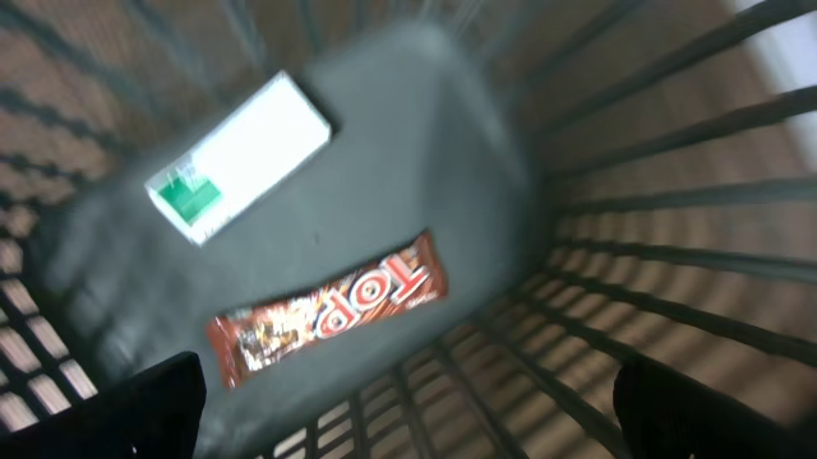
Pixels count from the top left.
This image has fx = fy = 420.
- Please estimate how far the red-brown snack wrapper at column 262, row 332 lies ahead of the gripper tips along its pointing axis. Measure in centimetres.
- 17.2 cm
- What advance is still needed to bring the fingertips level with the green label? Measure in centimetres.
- 19.4 cm
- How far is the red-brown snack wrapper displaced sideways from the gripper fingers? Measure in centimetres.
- left 11.1 cm
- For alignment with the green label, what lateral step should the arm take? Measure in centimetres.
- left 15.1 cm
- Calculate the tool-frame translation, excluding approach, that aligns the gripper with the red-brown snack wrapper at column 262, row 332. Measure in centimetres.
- left 11.1 cm, then down 13.2 cm
